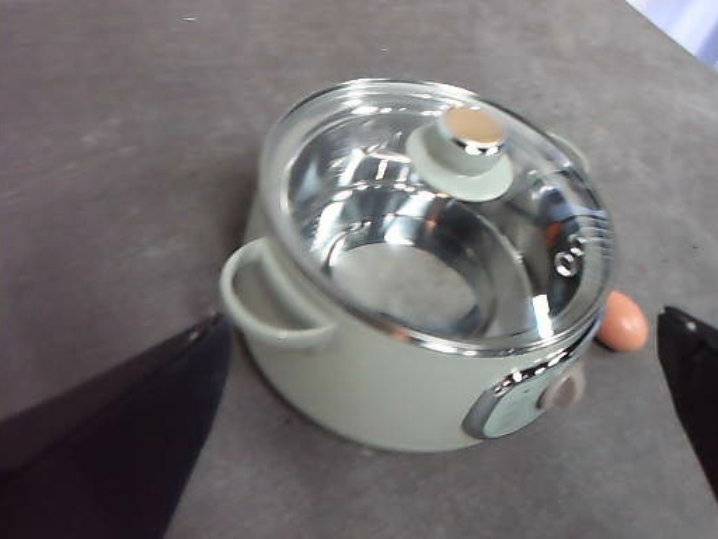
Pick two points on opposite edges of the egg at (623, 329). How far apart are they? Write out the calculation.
Physical size: about 4.3 cm
Edge pixels: (618, 349), (632, 301)
Apparent size = sqrt((632 - 618)^2 + (349 - 301)^2) = 50 px
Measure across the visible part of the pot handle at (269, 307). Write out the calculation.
Physical size: about 6.4 cm
Edge pixels: (230, 256), (301, 347)
Apparent size = sqrt((301 - 230)^2 + (347 - 256)^2) = 115 px
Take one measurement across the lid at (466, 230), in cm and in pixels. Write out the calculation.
Physical size: about 23.3 cm
Edge pixels: (271, 132), (602, 298)
Apparent size = sqrt((602 - 271)^2 + (298 - 132)^2) = 370 px
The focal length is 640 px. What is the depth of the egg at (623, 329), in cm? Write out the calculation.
Depth = focal length * physical size / apparent size = 640 * 4.3 / 50 = 55.0 cm
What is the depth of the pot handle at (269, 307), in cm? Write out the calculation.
Depth = focal length * physical size / apparent size = 640 * 6.4 / 115 = 35.6 cm
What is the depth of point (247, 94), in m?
0.643
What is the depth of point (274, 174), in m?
0.379
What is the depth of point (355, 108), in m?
0.462
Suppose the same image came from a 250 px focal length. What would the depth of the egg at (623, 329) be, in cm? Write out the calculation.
Depth = focal length * physical size / apparent size = 250 * 4.3 / 50 = 21.5 cm
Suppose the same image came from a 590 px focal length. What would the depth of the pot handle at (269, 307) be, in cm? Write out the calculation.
Depth = focal length * physical size / apparent size = 590 * 6.4 / 115 = 32.8 cm
